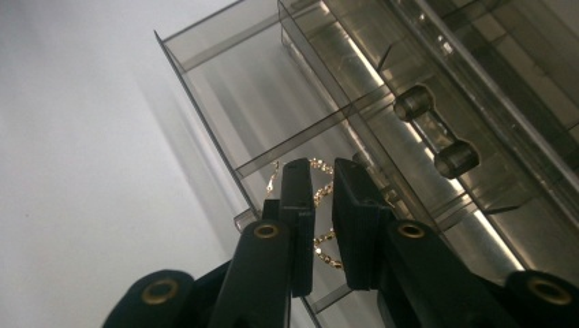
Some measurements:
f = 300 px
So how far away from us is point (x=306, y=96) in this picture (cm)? 20.5 cm.
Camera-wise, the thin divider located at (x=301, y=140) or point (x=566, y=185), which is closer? Point (x=566, y=185).
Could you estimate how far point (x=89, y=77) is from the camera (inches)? 8.1 in.
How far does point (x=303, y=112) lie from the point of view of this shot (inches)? 7.9 in.
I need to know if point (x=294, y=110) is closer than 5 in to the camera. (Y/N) N.
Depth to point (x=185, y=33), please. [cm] 21.7 cm.
